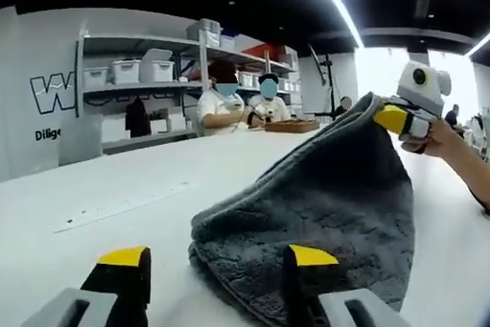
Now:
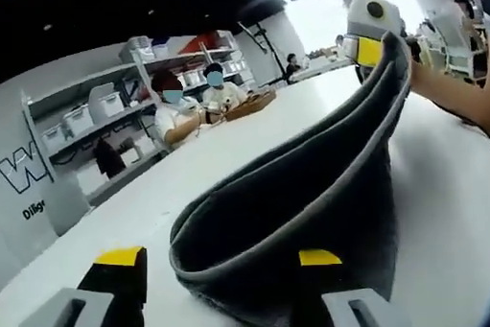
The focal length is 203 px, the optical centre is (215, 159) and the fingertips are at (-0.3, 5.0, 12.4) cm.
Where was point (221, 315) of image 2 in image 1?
[223, 301]
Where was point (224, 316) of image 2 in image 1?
[228, 302]
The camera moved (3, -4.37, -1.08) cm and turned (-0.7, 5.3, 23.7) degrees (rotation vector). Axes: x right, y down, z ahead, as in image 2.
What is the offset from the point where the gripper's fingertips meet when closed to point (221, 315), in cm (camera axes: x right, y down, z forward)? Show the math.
Match in image 1: (223, 301)
Lens distortion: too large to triangulate
Estimated depth ≈ 14.1 cm
Right of the camera ≈ 0.6 cm
Down from the camera ≈ 14.0 cm
Offset = (right, down, depth) - fingertips = (0.6, 14.0, 14.1) - (-0.3, 5.0, 12.4) = (0.9, 9.0, 1.7) cm
Is that point where the fingertips would close? no
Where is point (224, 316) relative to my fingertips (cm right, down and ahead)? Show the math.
Match in image 1: (228, 302)
Lens distortion: too large to triangulate
Estimated depth ≈ 13.9 cm
Right of the camera ≈ 0.8 cm
Down from the camera ≈ 13.9 cm
Offset = (right, down, depth) - fingertips = (0.8, 13.9, 13.9) - (-0.3, 5.0, 12.4) = (1.1, 8.9, 1.5) cm
Is that point where the fingertips would close? no
